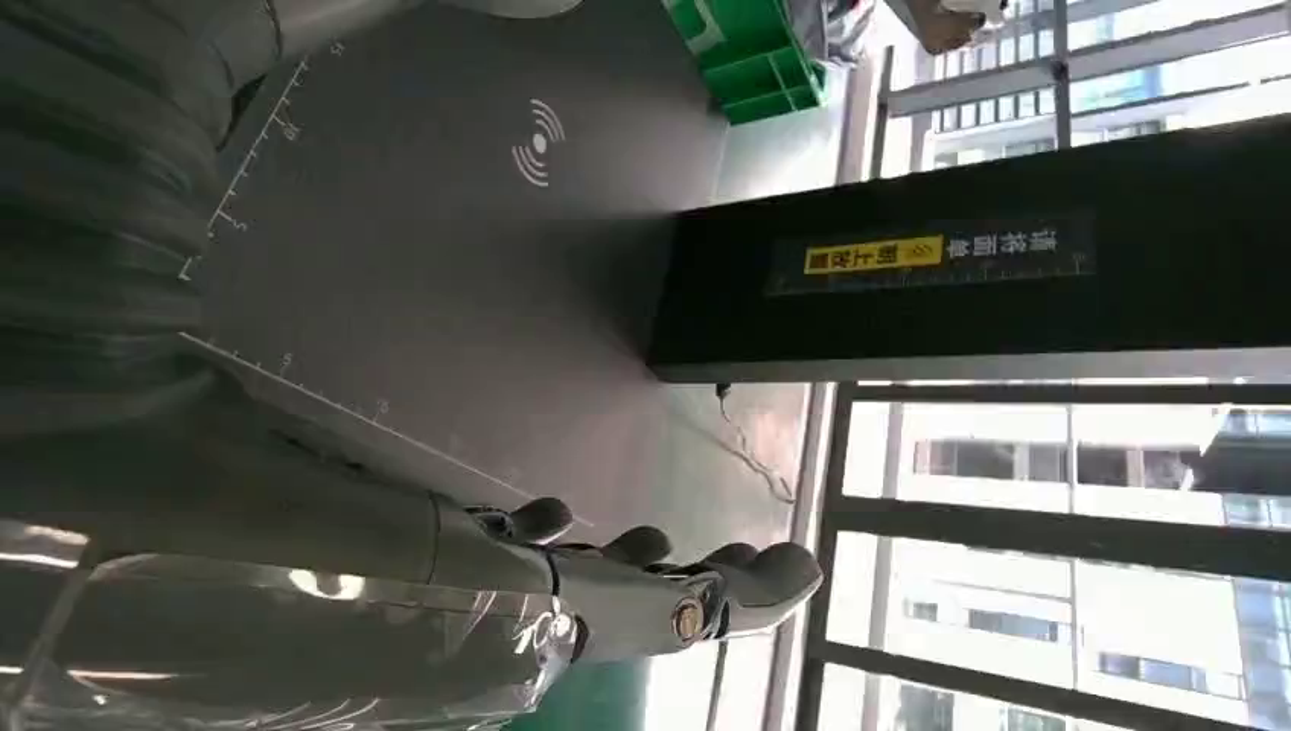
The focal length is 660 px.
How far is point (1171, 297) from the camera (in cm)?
35.4
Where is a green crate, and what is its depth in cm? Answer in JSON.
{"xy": [751, 34], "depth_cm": 60.1}
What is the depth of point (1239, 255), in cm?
34.5
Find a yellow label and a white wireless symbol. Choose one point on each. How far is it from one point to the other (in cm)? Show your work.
Yellow label: at (908, 252), depth ≈ 44.4 cm
White wireless symbol: at (525, 153), depth ≈ 41.0 cm
Difference across the image ≈ 25.8 cm
Depth difference = 44.4 − 41.0 = 3.4 cm
Straight-line distance = √(difference across the image² + depth difference²) = √(25.8² + 3.4²) = 26.0 cm
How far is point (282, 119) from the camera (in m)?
0.270
